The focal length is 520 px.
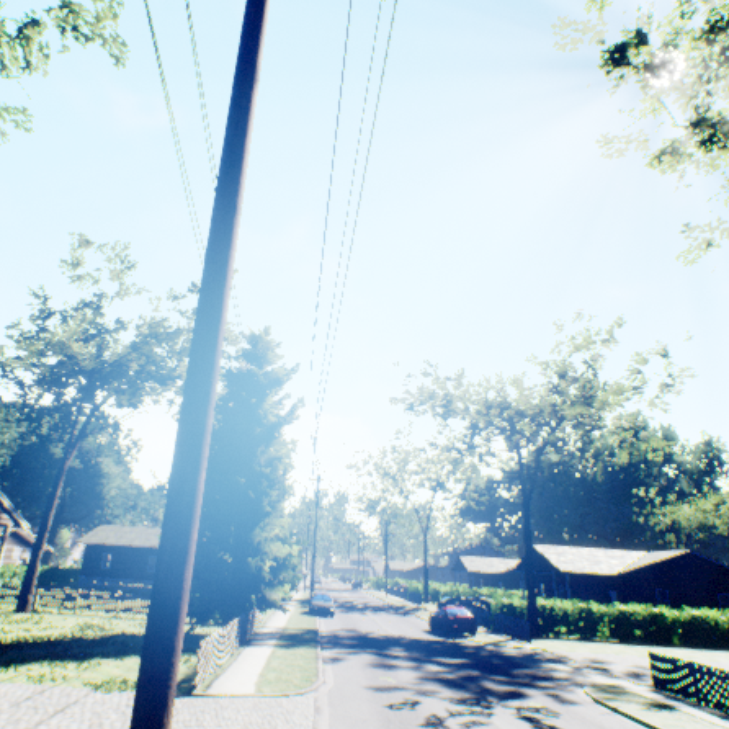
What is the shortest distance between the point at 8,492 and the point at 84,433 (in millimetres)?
47076

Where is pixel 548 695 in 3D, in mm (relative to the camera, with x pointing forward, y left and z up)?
(17785, -5904, -10901)

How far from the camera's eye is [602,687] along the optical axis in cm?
1951

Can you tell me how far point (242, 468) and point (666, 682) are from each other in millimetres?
19636

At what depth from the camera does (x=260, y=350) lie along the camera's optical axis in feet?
99.3

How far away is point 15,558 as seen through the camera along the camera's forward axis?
172ft

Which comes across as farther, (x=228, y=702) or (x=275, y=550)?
(x=275, y=550)

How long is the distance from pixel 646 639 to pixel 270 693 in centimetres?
3414

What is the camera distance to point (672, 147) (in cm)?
1926

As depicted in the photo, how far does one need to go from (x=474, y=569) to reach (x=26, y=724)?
76.9 metres

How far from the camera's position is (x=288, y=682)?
15926 mm

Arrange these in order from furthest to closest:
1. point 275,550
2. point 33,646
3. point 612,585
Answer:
point 612,585, point 275,550, point 33,646

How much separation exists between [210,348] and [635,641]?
44901mm

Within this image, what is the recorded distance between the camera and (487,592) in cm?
7206

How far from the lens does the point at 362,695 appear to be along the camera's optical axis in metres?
15.5

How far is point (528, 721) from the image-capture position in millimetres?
14257

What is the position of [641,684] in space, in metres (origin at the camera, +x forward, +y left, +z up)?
(21.50, -10.65, -12.51)

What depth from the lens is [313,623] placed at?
33.3m

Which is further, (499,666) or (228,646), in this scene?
(499,666)

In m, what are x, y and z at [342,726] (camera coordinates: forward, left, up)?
(12.17, 0.60, -8.47)

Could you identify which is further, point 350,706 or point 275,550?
point 275,550

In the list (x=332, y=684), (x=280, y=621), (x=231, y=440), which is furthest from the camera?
(x=280, y=621)

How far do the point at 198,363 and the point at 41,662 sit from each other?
18.5 metres
